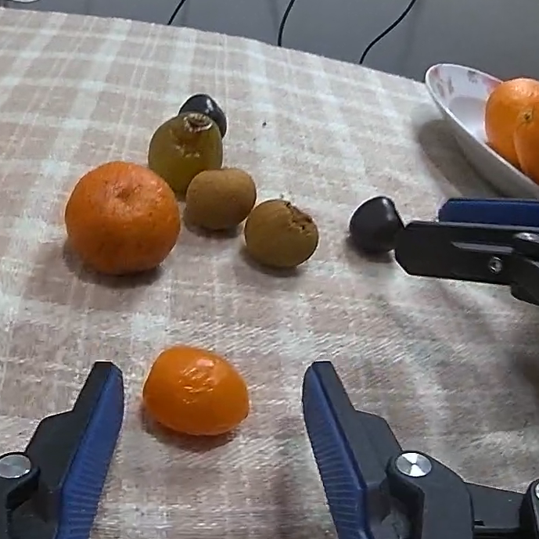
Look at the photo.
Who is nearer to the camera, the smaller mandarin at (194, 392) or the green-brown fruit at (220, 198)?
the smaller mandarin

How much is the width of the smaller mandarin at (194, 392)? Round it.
0.03 m

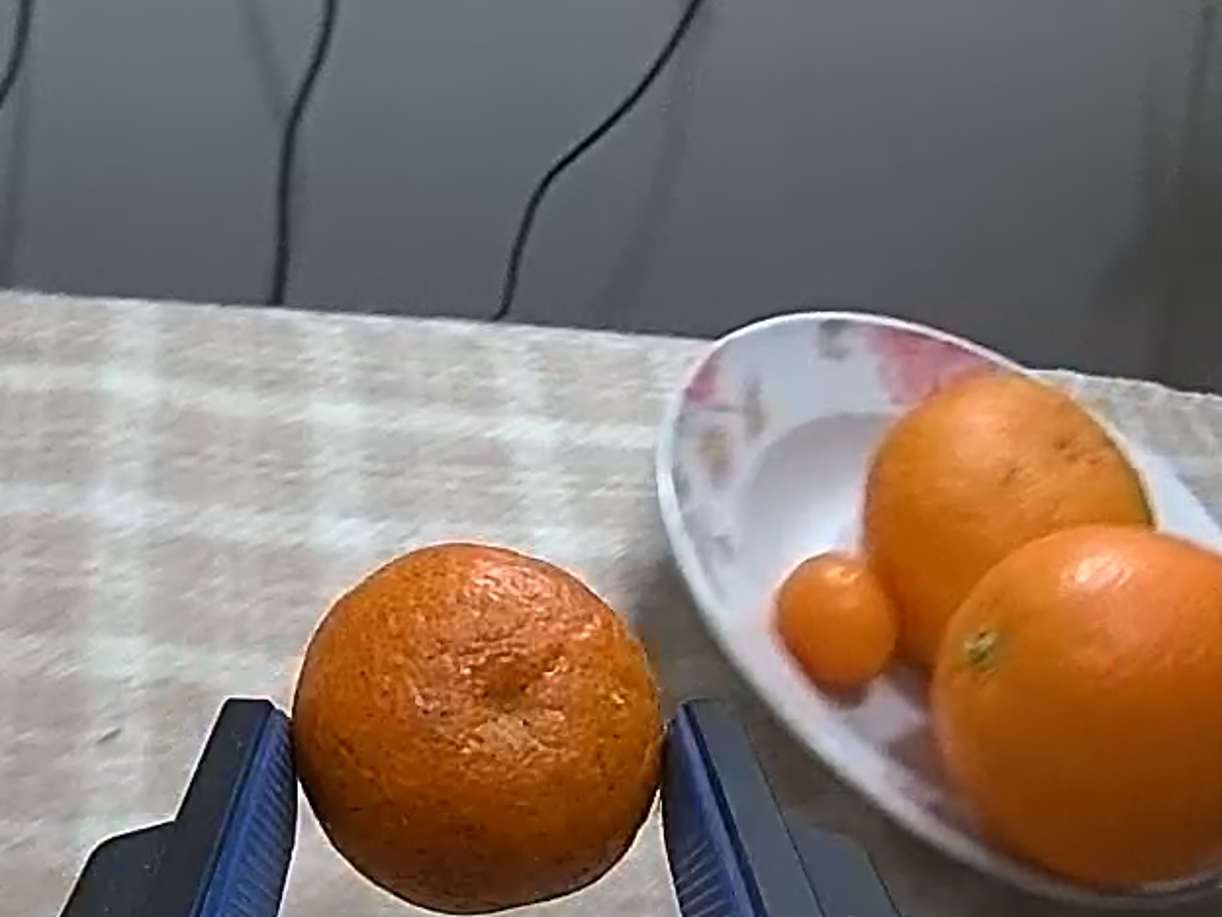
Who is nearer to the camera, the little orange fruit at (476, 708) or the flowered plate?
the little orange fruit

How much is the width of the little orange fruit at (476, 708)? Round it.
0.04 m

